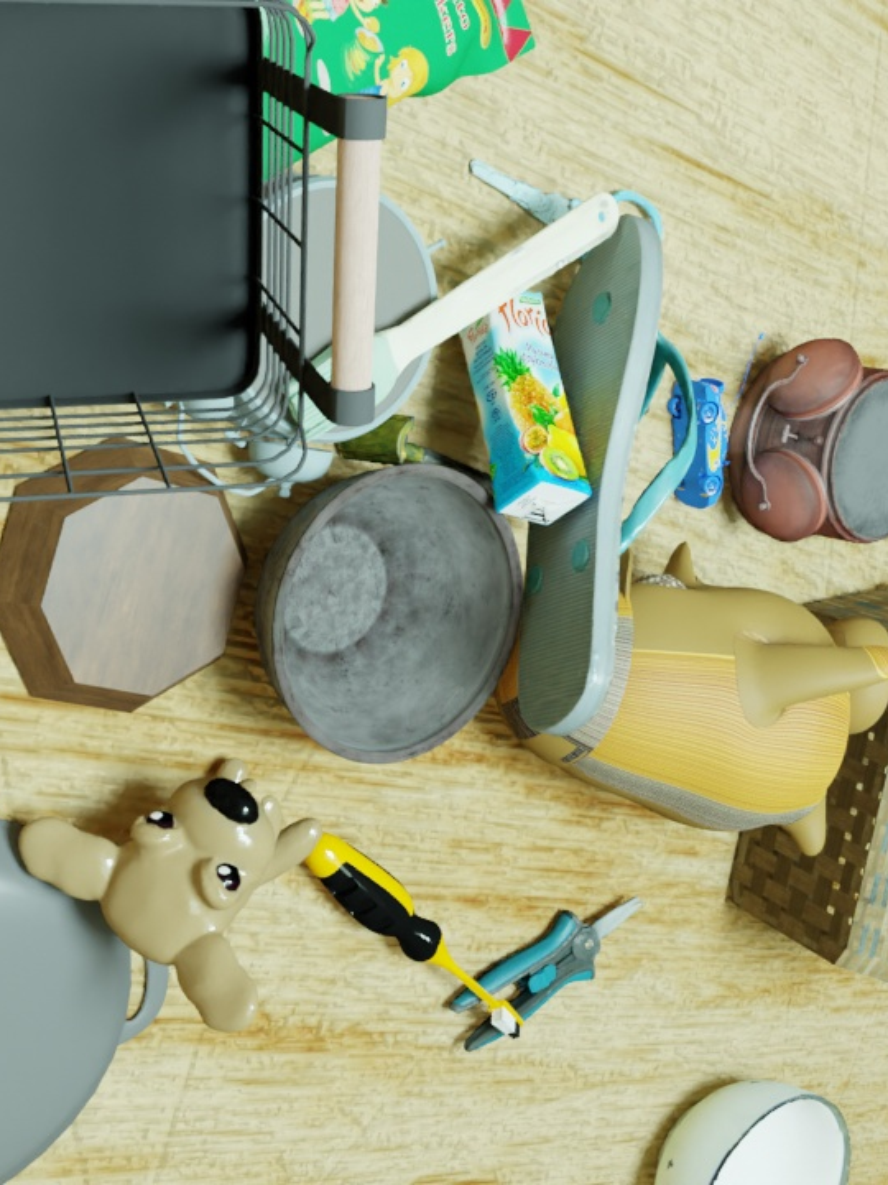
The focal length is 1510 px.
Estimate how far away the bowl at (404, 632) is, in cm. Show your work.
Edges: (393, 465), (391, 763)
Actual span parallel to the image plane ≈ 14.5 cm
Span in pixels = √((393 - 391)² + (763 - 465)²) = 298 px
Distance from the camera = focal length · actual span / span in pixels = 1510 · 14.5 / 298 = 73.5 cm
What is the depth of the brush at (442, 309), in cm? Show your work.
Edges: (304, 434), (607, 195)
Actual span parallel to the image plane ≈ 18.2 cm
Span in pixels = √((607 - 304)² + (434 - 195)²) = 386 px
Distance from the camera = focal length · actual span / span in pixels = 1510 · 18.2 / 386 = 71.2 cm
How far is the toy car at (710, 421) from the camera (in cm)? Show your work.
Edges: (757, 333), (709, 508)
Actual span parallel to the image plane ≈ 10.5 cm
Span in pixels = √((757 - 709)² + (508 - 333)²) = 181 px
Distance from the camera = focal length · actual span / span in pixels = 1510 · 10.5 / 181 = 87.6 cm
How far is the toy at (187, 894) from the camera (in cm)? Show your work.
Edges: (25, 823), (253, 1017)
Actual span parallel to the image plane ≈ 13.9 cm
Span in pixels = √((253 - 25)² + (1017 - 823)²) = 299 px
Distance from the camera = focal length · actual span / span in pixels = 1510 · 13.9 / 299 = 70.2 cm
